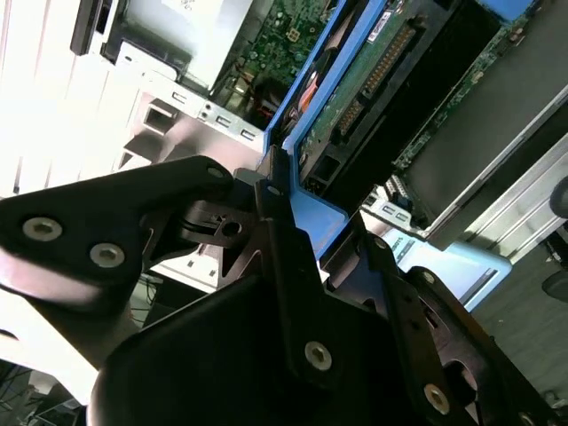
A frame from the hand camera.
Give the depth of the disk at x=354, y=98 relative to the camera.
12.2 cm
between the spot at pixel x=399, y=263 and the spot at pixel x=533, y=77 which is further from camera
The spot at pixel x=399, y=263
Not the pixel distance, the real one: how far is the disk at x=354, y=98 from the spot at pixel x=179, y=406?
10.6 cm
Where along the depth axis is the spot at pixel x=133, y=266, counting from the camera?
6.8 cm
